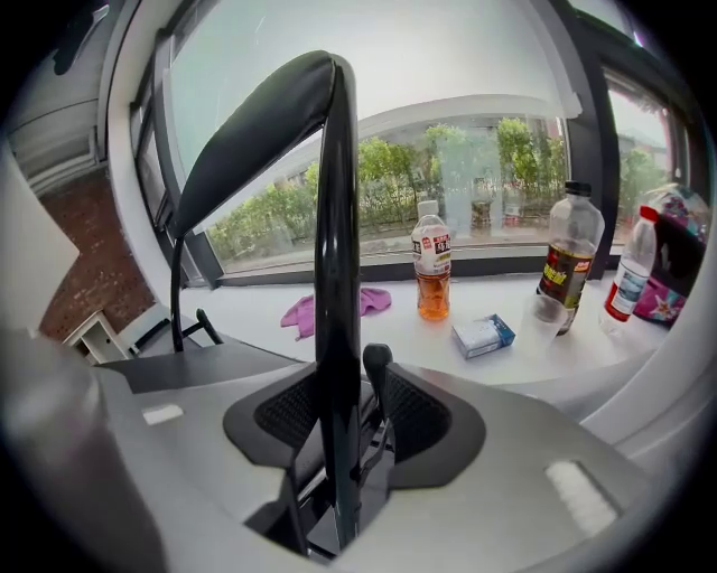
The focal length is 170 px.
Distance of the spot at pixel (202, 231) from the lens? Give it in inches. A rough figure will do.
30 in, roughly.
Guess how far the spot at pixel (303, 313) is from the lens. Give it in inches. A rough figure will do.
16 in.
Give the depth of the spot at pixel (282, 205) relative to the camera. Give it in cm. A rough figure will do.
Around 55 cm.
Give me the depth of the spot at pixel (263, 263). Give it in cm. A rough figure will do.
75 cm from the camera.
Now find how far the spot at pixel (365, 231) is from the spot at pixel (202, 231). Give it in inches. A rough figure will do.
~39 in
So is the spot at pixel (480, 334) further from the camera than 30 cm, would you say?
no
